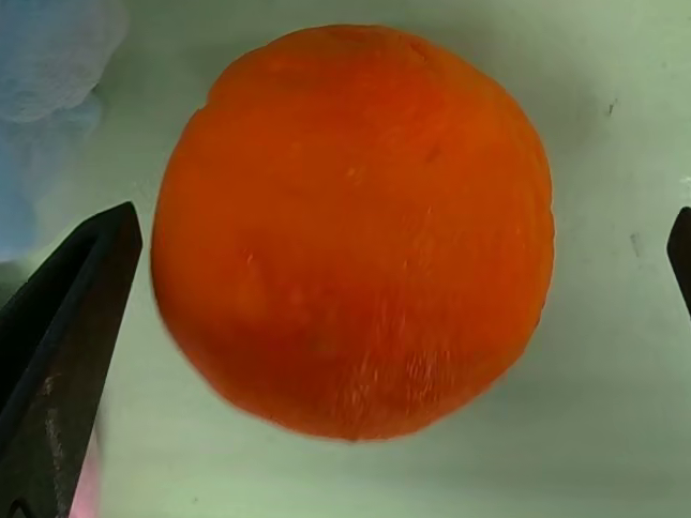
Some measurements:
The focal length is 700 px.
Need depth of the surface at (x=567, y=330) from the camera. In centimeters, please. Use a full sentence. In camera coordinates, the surface at (x=567, y=330) has a depth of 17.9 centimeters.
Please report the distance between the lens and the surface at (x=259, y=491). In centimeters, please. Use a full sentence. Seen from the camera, the surface at (x=259, y=491) lies at a depth of 21.7 centimeters.
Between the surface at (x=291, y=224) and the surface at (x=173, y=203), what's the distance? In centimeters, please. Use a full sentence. The surface at (x=173, y=203) lies at a distance from the surface at (x=291, y=224) of about 2.2 centimeters.
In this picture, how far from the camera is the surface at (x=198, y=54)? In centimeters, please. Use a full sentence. The surface at (x=198, y=54) appears at a camera distance of 17.1 centimeters.
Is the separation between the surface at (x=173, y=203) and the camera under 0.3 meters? Yes.
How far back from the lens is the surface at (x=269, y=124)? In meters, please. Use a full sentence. From where the picture was taken, the surface at (x=269, y=124) is about 0.107 meters away.
